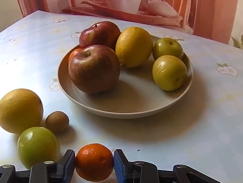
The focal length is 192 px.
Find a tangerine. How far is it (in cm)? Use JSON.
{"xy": [94, 162], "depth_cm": 13.5}
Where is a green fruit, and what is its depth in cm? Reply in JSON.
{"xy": [37, 146], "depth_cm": 17.5}
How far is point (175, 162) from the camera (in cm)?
18.5
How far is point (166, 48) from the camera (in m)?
0.251
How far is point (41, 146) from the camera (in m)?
0.176
